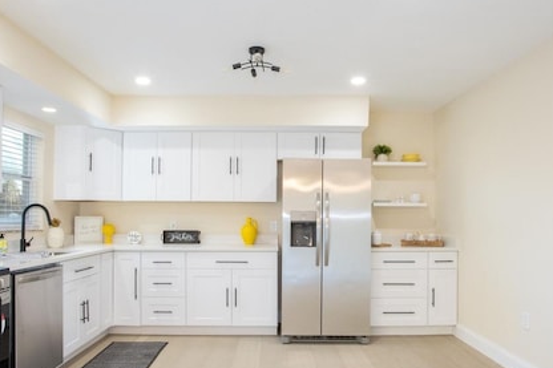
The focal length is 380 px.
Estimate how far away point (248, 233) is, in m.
4.461
